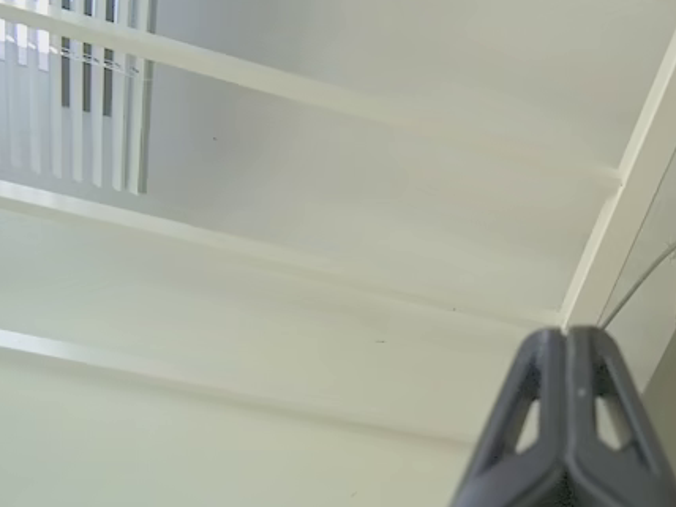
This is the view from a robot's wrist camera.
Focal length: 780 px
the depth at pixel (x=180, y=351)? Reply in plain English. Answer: It's about 1040 millimetres away.
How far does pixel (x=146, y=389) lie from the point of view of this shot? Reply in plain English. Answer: 1031 millimetres.
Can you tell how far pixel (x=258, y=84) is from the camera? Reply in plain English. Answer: It's roughly 766 millimetres from the lens.
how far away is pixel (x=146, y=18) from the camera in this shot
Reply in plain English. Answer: The depth is 957 millimetres.
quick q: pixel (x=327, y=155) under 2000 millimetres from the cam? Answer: yes
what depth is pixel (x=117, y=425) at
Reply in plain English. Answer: Close to 1022 millimetres.
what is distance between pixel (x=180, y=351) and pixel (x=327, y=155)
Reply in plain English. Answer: About 309 millimetres apart.
